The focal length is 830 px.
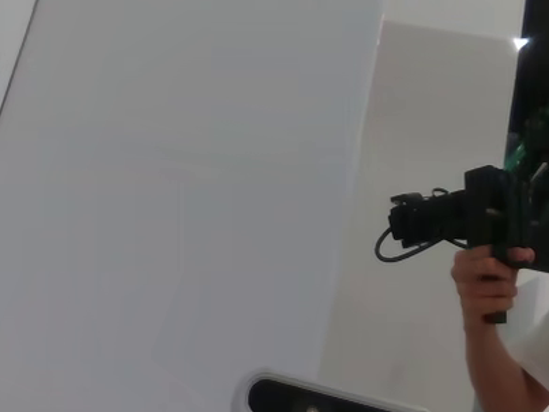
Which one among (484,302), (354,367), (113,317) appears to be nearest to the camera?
(113,317)

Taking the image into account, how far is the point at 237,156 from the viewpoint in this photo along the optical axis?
838 millimetres

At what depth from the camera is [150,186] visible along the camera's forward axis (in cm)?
82.1

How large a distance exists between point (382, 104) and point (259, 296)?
1.225 metres

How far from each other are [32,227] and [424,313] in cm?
114.1

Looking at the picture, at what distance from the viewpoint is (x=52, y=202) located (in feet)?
2.645

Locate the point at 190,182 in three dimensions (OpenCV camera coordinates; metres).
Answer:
(-0.084, -0.024, 0.825)

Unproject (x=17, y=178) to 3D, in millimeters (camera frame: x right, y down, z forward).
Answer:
(-256, -27, 810)

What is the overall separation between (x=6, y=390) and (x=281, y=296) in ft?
0.878

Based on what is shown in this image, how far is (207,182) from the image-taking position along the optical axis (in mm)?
827

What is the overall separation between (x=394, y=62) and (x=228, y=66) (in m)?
1.176

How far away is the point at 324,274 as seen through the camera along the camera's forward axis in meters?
0.807

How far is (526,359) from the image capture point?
3.842 feet

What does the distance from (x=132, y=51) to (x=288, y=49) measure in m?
0.165

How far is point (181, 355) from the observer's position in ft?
2.536

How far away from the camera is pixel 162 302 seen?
0.787m

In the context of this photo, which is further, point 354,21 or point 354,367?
point 354,367

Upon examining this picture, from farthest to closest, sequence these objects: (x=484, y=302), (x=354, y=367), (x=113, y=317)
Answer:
(x=354, y=367), (x=484, y=302), (x=113, y=317)

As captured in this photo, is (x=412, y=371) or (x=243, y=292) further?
(x=412, y=371)

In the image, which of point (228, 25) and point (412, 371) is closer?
point (228, 25)

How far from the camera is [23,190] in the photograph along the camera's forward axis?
807 mm

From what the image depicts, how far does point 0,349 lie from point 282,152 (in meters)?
0.333

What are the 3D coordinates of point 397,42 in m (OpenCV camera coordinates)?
(0.291, -0.389, 1.997)
